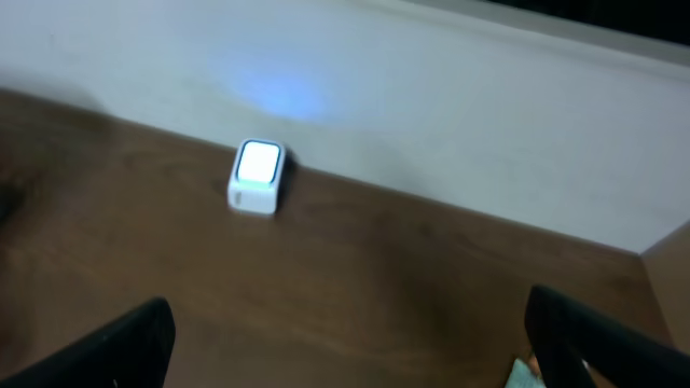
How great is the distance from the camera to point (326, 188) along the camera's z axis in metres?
0.728

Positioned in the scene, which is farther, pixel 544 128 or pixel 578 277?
pixel 578 277

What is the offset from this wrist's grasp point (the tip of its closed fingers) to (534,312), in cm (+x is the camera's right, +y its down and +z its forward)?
(5.3, -0.2, 0.1)

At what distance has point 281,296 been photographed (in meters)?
0.573

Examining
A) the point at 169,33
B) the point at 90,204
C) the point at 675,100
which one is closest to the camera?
the point at 675,100

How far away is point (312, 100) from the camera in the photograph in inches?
24.20

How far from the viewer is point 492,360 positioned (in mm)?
550

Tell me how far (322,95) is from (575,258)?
0.591 meters

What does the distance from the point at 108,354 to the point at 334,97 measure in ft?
1.859

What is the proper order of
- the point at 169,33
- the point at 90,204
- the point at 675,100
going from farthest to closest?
the point at 90,204 > the point at 169,33 > the point at 675,100

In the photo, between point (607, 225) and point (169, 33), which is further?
point (607, 225)

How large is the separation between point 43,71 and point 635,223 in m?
1.221

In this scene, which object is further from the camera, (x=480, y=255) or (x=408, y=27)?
(x=480, y=255)

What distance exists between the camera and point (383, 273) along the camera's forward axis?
0.623 m

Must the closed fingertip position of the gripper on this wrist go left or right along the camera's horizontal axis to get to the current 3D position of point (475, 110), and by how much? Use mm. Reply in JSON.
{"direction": "right", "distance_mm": 213}

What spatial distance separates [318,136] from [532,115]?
1.200 feet

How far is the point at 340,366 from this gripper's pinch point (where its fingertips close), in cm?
47.7

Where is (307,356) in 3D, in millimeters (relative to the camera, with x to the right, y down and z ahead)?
(-51, 245, 520)

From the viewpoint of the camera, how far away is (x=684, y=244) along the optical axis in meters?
0.638

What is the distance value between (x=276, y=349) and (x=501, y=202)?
493 mm

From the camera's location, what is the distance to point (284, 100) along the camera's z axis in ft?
2.069

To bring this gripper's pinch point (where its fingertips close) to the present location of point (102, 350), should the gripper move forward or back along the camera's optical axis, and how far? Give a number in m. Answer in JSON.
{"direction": "back", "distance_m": 0.028}

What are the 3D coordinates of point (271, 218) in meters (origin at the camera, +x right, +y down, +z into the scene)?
(-0.134, 0.049, 0.665)

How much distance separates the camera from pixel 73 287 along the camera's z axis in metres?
0.540

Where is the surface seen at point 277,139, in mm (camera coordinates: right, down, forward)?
(-130, -107, 707)

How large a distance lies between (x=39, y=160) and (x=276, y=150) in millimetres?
476

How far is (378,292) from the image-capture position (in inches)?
23.53
